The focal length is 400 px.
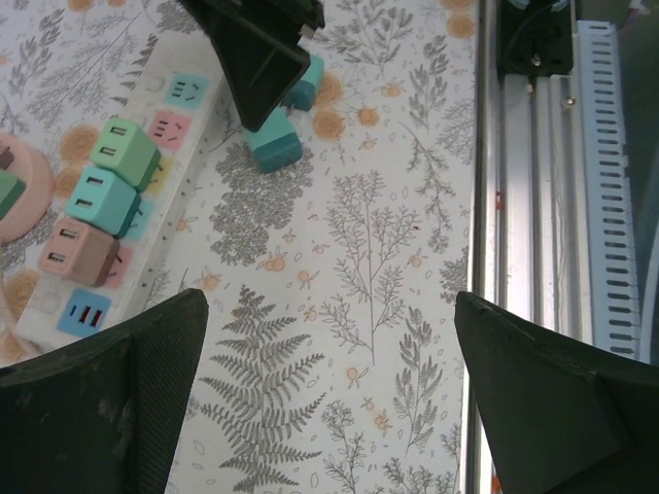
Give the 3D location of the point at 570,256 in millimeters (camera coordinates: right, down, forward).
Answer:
(211, 8, 343)

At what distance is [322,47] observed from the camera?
40.7cm

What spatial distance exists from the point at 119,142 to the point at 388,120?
23.3 cm

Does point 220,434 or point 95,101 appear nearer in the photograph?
point 220,434

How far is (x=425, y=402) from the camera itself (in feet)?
1.04

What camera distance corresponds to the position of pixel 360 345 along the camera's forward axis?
1.079ft

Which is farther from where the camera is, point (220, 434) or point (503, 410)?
point (220, 434)

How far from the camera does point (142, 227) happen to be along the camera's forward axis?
32.9 cm

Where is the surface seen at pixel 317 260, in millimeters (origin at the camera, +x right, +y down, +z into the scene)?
(-7, 11, 349)

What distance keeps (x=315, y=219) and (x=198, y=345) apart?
229 millimetres

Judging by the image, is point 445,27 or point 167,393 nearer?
point 167,393

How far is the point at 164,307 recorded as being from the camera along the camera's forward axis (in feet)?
0.40

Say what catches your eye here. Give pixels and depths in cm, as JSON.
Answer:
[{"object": "aluminium rail", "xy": [535, 206], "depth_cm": 35.7}]

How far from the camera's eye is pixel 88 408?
7.8 cm

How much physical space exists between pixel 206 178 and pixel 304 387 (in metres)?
0.20

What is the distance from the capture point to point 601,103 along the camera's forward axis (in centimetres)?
38.3

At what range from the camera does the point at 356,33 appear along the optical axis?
411mm

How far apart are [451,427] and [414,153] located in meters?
0.23
